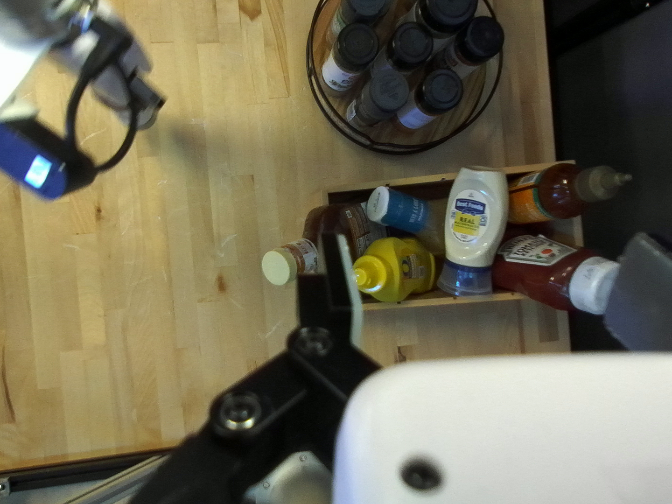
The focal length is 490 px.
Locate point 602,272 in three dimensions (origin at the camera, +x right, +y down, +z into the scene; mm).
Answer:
(229, 17, 451)

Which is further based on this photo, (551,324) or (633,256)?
(551,324)

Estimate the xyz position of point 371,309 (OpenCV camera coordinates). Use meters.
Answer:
(0.045, 0.075, 0.645)

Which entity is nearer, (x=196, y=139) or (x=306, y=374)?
(x=306, y=374)

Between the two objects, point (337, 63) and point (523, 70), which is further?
point (523, 70)

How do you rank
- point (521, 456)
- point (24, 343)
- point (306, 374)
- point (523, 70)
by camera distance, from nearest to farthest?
point (521, 456) < point (306, 374) < point (24, 343) < point (523, 70)

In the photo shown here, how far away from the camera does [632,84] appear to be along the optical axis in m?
0.780

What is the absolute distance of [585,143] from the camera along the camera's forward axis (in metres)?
0.870

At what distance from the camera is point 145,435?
59.0 centimetres

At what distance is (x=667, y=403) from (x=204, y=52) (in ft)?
2.039

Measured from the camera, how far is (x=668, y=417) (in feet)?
0.268

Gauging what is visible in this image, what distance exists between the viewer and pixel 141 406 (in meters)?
0.589

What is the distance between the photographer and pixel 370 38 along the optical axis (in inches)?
19.91

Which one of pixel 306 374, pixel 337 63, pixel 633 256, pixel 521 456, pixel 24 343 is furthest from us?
pixel 24 343

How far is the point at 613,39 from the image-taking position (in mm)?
807

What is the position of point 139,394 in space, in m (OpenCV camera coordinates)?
(-0.244, 0.177, 0.588)

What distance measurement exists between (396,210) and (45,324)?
43.9 cm

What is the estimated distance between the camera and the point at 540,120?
69.4cm

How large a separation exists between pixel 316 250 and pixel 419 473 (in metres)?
0.419

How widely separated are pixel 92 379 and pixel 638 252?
59.4 centimetres

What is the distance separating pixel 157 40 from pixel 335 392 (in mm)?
607

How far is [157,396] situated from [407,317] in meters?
0.335

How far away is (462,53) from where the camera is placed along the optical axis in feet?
1.778
